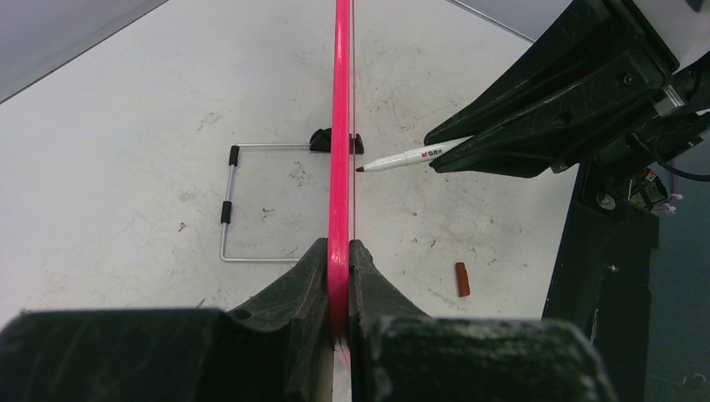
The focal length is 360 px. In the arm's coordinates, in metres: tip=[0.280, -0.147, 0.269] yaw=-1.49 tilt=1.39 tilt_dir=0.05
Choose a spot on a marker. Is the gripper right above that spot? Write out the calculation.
Marker: at (418, 155)
Going straight down, the gripper lands at: (301, 341)
Gap right in the image ≈ 0.054 m
Gap up in the image ≈ 0.084 m
Image right, in the arm's axes = (cos(yaw), sin(yaw)) = (cos(-1.49), sin(-1.49)) = (0.081, -0.997)
Image up, in the arm's axes = (-sin(yaw), cos(yaw)) = (0.997, 0.081)
Move = gap right × image right + gap up × image up = 0.054 × (0.081, -0.997) + 0.084 × (0.997, 0.081) = (0.088, -0.047) m
New position = tip + move = (0.280, -0.147) + (0.088, -0.047) = (0.368, -0.194) m
Distance to move = √(0.088² + (-0.047)²) = 0.100 m
Lined up (within 0.02 m)? 0.100 ≥ 0.02, so no
